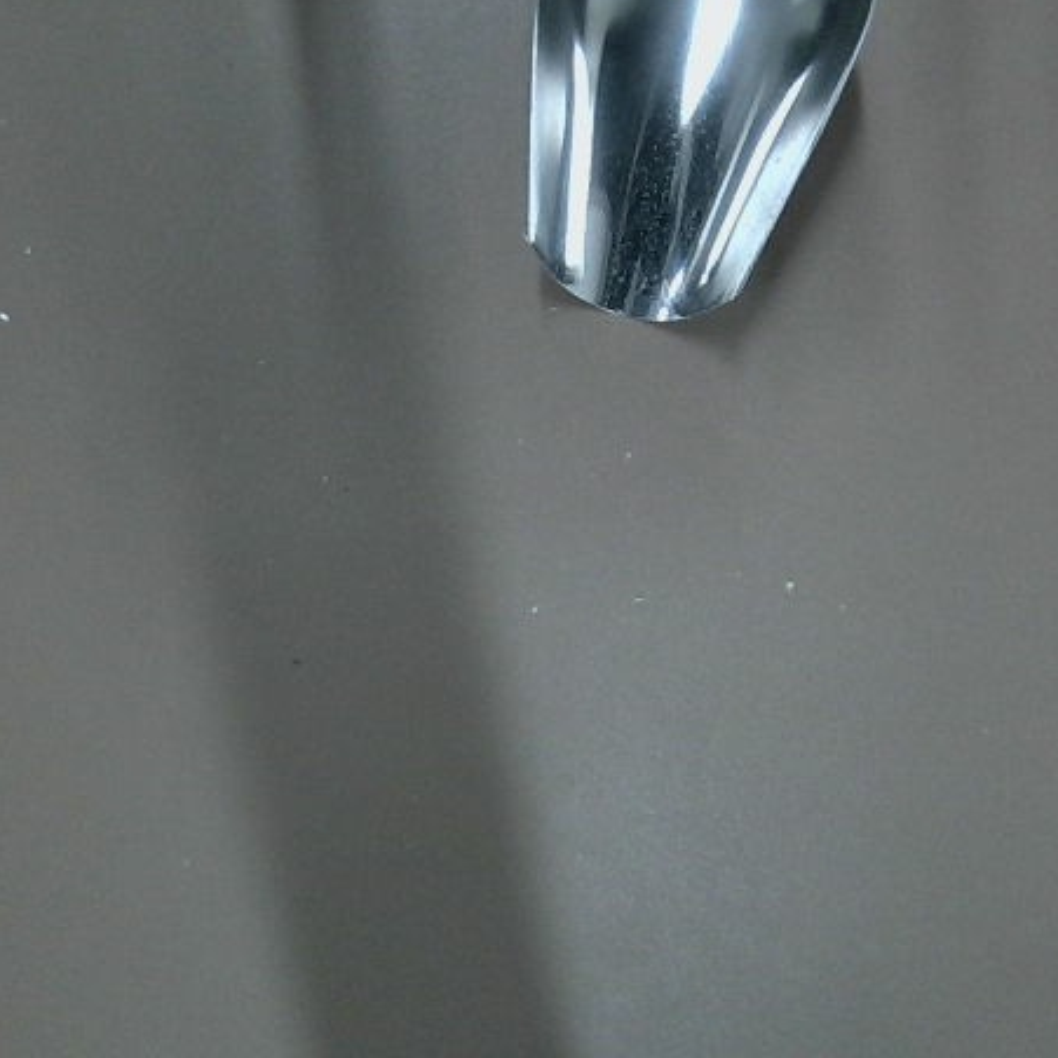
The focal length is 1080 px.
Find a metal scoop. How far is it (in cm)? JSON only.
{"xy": [695, 50], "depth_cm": 31.8}
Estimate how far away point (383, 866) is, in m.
0.372
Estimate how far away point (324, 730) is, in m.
0.368
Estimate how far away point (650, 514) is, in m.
0.359
